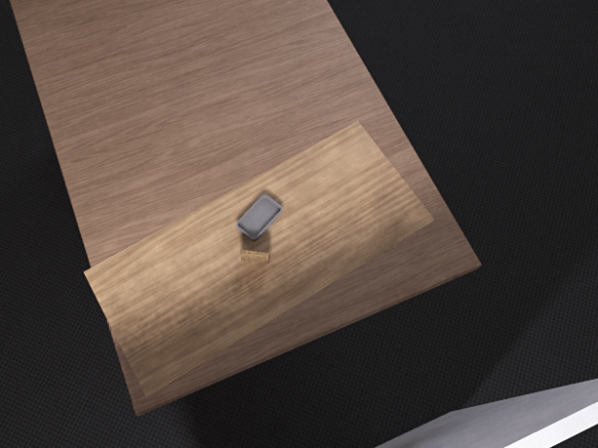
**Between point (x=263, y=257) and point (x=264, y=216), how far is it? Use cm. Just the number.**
10.3

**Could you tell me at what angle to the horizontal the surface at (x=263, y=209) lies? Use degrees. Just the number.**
0

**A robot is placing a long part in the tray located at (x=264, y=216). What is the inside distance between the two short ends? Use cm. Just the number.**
8.4

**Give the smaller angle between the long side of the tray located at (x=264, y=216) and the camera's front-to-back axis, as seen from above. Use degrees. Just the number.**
37

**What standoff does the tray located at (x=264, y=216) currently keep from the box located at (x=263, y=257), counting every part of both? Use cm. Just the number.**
3.4

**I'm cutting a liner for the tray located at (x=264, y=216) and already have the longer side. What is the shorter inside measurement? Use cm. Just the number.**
4.6

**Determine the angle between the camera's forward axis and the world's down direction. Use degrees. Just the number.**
22

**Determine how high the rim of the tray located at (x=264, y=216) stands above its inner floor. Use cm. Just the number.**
0.8

